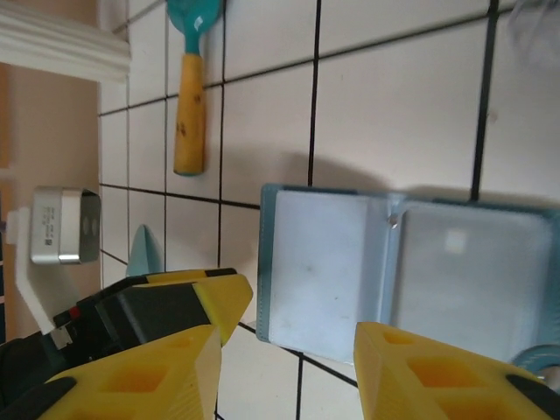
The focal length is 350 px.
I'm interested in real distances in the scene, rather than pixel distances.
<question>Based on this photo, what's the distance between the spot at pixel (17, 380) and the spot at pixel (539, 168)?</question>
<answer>About 10.3 inches.</answer>
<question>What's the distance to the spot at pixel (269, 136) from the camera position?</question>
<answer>Around 10.0 inches.</answer>
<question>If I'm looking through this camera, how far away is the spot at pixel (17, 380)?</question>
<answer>That's 6.7 inches.</answer>
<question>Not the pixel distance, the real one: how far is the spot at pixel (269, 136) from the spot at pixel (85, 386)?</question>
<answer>Approximately 8.4 inches.</answer>
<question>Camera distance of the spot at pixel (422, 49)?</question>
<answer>Close to 6.8 inches.</answer>
